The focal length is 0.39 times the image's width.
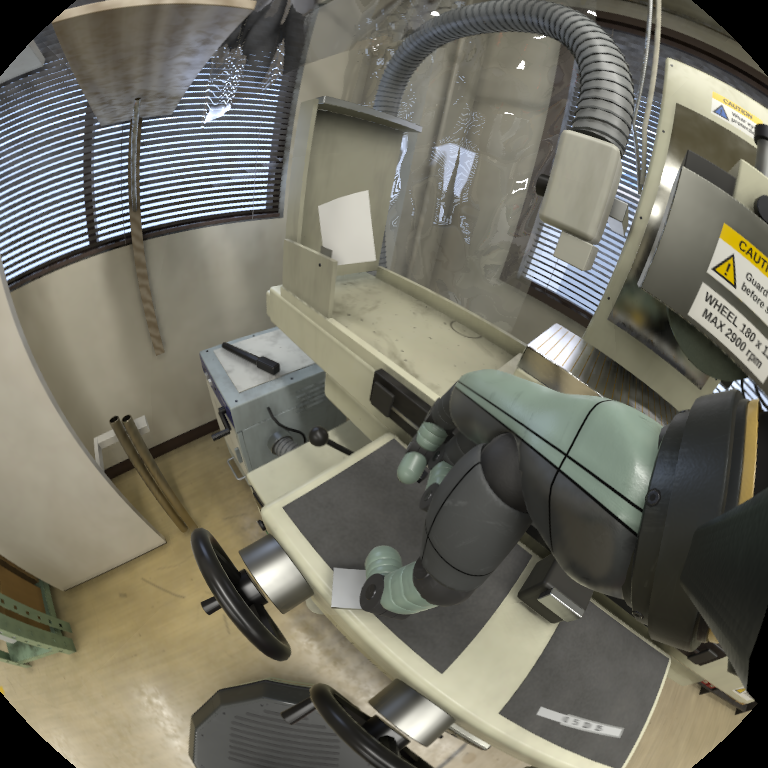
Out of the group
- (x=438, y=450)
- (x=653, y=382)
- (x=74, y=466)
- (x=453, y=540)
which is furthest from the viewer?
(x=74, y=466)

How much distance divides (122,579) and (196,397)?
91.2cm

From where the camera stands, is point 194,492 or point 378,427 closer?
point 378,427

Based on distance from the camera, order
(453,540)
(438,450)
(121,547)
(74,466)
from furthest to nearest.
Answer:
(121,547)
(74,466)
(438,450)
(453,540)

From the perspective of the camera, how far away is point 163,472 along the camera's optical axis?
1.107 m

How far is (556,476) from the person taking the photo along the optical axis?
63 millimetres

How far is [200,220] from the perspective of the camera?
2.711ft

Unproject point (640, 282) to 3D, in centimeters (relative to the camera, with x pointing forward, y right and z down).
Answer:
(23.1, 28.8, -11.4)

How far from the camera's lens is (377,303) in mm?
580

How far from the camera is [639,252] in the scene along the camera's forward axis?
1.201ft

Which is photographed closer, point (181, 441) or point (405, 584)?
point (405, 584)

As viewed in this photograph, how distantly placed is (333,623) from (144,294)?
4.291 ft

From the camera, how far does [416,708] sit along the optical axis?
6.33 inches

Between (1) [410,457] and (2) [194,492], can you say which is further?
(2) [194,492]

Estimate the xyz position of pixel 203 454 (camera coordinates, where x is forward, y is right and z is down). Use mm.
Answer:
(1248, -890, 348)

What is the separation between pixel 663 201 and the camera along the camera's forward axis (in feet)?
0.939

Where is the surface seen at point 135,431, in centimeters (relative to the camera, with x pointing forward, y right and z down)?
(65.6, -73.9, 14.1)

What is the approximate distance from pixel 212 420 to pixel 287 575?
133.3 centimetres

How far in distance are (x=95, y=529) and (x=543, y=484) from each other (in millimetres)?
1219

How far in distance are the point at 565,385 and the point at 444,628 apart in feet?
0.949

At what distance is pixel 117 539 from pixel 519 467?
50.40 inches

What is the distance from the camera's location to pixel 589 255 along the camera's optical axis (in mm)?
259

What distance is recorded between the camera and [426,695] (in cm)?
16.3
